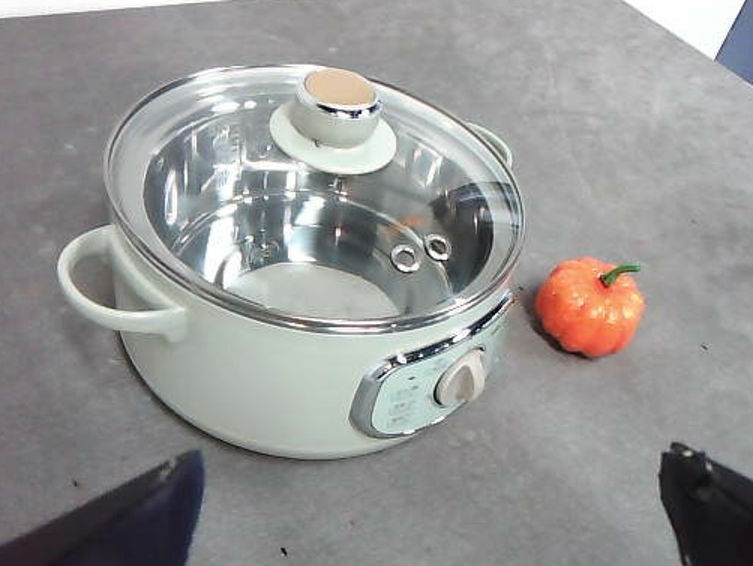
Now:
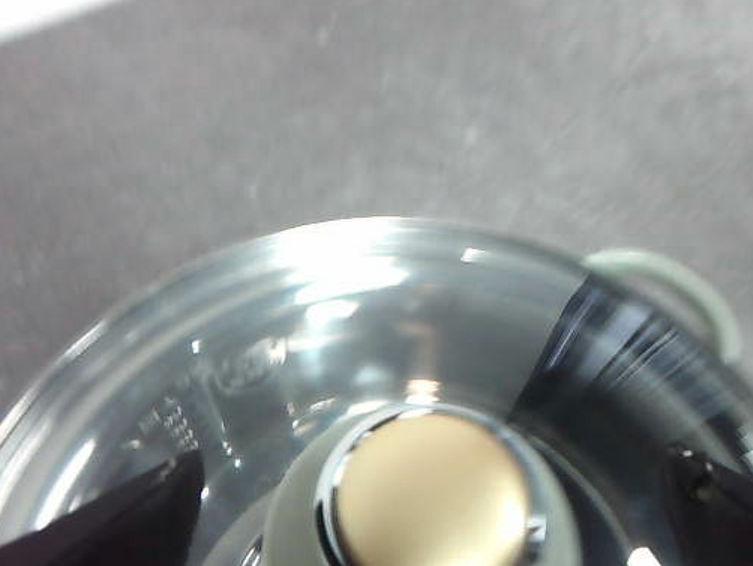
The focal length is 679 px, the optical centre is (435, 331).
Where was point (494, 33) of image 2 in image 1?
[446, 72]
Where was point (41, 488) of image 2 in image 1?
[169, 114]
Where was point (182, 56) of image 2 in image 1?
[238, 41]
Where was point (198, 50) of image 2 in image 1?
[249, 41]
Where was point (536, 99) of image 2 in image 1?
[464, 110]
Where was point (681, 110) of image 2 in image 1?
[557, 134]
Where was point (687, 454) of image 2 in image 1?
on the gripper
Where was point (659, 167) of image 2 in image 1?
[534, 158]
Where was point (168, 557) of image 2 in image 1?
on the gripper
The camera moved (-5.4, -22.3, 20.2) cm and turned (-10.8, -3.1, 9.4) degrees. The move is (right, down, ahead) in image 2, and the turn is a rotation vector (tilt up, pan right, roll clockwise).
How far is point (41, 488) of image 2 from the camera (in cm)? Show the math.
Match in image 1: (169, 114)
Lens distortion: small
With the camera's turn undone = (169, 114) rotated by (10.8, 3.1, -9.4) degrees = (148, 17)
Parallax in y = 17 - 488 = -471 px
Pixels from centre = 17 - 331 = -314 px
Depth = (focal length * move down - pixels from centre * move ahead) / parallax = (679 * (-22.3) - (-314) * 20.2) / (-471) = (-15141.7 - (-6342.8)) / (-471) = -8798.9 / (-471) = 18.7 cm
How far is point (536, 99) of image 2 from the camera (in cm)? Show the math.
Match in image 1: (464, 110)
Lens distortion: small
With the camera's turn undone = (464, 110) rotated by (10.8, 3.1, -9.4) degrees = (454, -48)
Parallax in y = -48 - 99 = -147 px
Pixels from centre = -48 - 331 = -379 px
Depth = (focal length * move down - pixels from centre * move ahead) / parallax = (679 * (-22.3) - (-379) * 20.2) / (-147) = (-15141.7 - (-7655.8)) / (-147) = -7485.9 / (-147) = 50.9 cm
